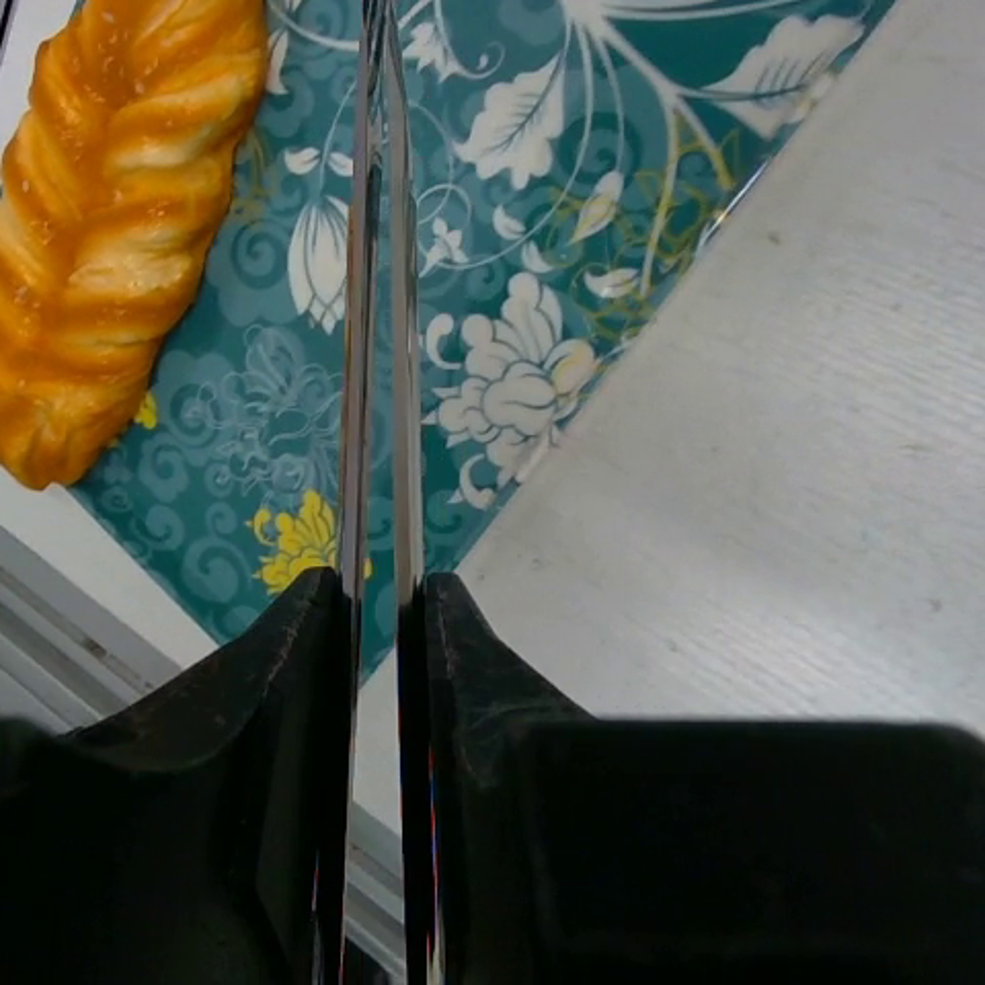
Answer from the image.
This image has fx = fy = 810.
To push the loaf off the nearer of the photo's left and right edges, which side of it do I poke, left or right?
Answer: right
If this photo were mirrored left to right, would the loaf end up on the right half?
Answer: yes
